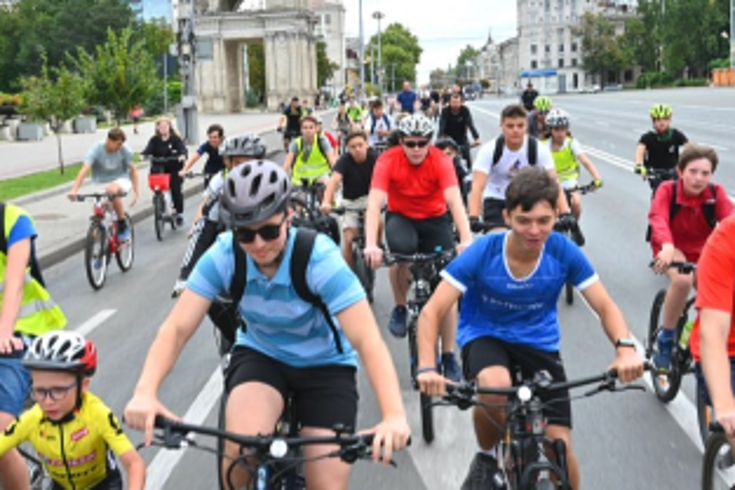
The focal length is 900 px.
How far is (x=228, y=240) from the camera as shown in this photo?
3481mm

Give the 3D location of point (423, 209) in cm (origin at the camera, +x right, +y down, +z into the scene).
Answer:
(44, -29, 726)

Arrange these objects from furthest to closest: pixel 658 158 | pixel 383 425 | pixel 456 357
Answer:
1. pixel 658 158
2. pixel 456 357
3. pixel 383 425

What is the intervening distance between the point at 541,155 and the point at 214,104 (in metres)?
66.9

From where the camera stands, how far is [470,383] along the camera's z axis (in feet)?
12.3

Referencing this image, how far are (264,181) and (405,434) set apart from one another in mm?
1013

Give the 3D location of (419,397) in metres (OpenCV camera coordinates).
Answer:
(0.35, 1.06, 6.39)

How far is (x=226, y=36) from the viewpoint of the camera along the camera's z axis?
77344 mm

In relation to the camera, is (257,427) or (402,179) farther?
(402,179)

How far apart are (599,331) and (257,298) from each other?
5127 mm

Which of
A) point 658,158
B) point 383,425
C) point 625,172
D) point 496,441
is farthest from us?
point 625,172

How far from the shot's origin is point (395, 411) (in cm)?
311

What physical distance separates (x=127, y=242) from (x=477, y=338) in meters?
8.47

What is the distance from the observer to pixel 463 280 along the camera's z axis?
4.14 m

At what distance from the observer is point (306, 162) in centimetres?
1194

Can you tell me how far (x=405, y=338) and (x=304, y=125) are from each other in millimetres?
4248

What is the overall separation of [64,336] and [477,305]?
189 centimetres

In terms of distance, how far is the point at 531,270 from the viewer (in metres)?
4.07

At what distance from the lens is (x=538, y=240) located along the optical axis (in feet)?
12.9

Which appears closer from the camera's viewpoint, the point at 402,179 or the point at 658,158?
the point at 402,179

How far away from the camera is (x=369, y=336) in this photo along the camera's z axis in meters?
3.34

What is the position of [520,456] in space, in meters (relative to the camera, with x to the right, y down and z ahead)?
(0.59, 0.82, 3.63)

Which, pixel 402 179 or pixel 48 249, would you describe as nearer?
pixel 402 179
